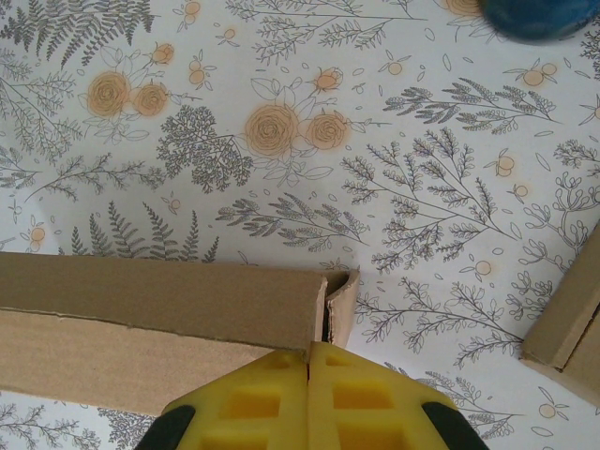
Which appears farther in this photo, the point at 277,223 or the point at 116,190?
the point at 116,190

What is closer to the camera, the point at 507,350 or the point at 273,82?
the point at 507,350

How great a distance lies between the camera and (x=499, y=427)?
8.58 inches

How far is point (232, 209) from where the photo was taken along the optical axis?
0.879 ft

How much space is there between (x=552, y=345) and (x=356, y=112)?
7.22 inches

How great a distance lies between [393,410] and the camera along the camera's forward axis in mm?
64

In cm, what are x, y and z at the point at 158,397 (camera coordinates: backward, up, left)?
(-10.4, -5.0, 4.1)

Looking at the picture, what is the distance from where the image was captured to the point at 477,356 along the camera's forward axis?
22.5cm

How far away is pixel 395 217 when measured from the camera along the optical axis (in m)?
0.245

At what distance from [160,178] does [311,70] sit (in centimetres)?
14.1

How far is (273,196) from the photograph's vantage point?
26.3cm

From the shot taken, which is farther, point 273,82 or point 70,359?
point 273,82

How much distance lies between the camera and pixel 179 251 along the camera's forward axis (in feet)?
0.893

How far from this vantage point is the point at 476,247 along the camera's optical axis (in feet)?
0.765

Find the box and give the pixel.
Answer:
(159, 300)

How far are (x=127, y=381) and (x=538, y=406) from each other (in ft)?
0.753

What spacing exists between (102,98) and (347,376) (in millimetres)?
319

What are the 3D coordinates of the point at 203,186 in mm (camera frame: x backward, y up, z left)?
(-275, 29, 74)
